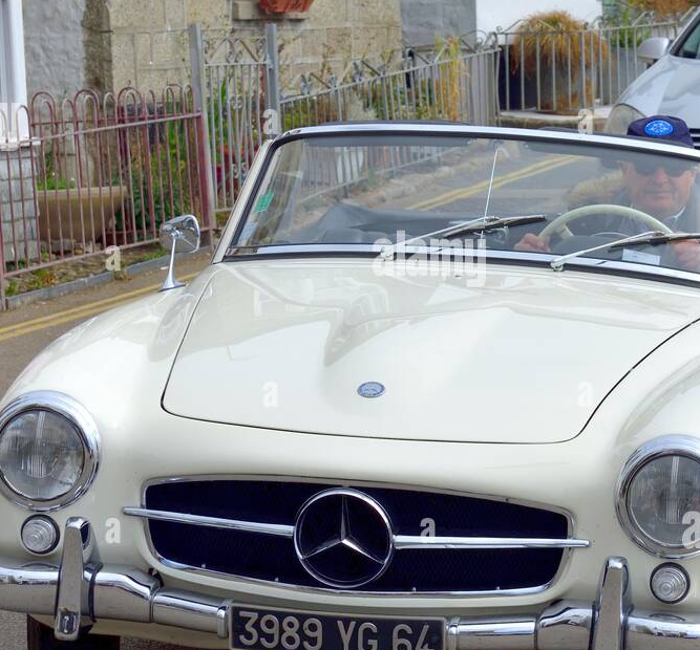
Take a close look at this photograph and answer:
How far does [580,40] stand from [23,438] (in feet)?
47.5

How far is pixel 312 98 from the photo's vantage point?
15.4 meters

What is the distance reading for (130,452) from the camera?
15.9 feet

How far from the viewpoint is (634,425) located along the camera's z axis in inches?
186

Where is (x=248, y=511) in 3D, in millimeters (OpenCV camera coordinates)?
(-233, 426, 4793)

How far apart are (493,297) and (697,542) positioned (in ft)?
3.88

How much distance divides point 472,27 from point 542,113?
1032 mm

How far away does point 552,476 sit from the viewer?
461 cm

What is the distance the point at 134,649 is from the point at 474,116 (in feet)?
41.8

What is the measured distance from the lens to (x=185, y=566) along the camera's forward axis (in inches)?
190

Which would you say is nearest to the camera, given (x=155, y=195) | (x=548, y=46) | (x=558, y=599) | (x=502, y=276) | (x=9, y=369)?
(x=558, y=599)

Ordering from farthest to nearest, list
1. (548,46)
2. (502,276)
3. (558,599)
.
(548,46) > (502,276) > (558,599)

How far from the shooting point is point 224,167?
1421 cm

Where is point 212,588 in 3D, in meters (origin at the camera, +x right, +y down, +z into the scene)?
(-0.31, 0.60, 4.77)

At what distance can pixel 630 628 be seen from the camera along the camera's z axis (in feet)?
14.9

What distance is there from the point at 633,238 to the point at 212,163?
841cm

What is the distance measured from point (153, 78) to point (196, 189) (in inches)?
73.9

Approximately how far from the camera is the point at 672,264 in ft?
19.3

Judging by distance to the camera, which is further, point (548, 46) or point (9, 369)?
point (548, 46)

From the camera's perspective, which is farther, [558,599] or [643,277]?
[643,277]

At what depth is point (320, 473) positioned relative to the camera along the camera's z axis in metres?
4.65

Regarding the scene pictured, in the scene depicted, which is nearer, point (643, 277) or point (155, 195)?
point (643, 277)

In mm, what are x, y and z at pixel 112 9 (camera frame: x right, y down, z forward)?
(-1684, -2241, 14885)
